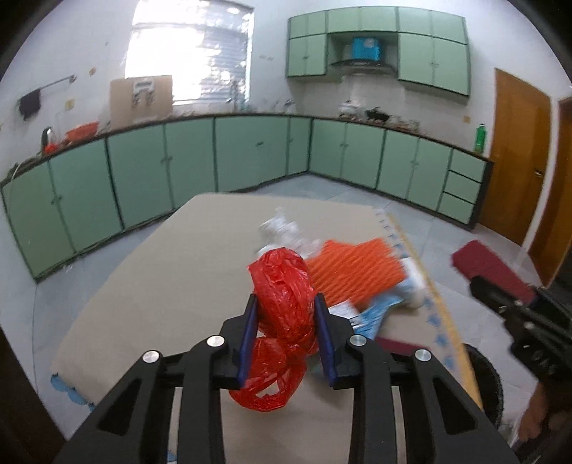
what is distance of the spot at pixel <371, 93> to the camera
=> 2.150 meters.
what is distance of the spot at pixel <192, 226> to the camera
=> 0.439 meters.
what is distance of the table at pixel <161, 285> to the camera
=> 0.287 meters.
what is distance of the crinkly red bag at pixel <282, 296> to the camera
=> 0.105 meters.
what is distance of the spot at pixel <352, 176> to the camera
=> 2.345 meters.
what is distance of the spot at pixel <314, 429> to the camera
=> 0.143 meters.
